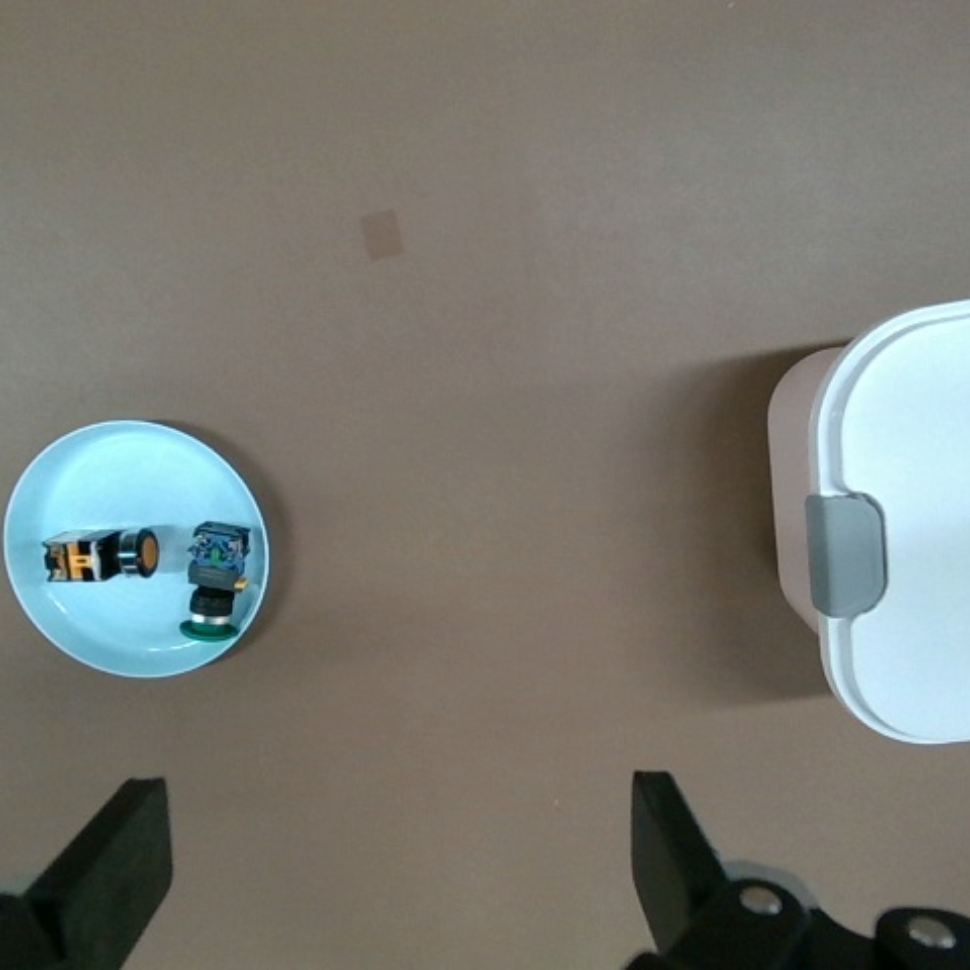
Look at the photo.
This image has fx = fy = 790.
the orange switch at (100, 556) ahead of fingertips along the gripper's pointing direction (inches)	14.0
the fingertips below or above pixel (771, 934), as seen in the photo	above
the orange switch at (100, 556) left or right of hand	left
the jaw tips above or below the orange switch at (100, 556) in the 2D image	below
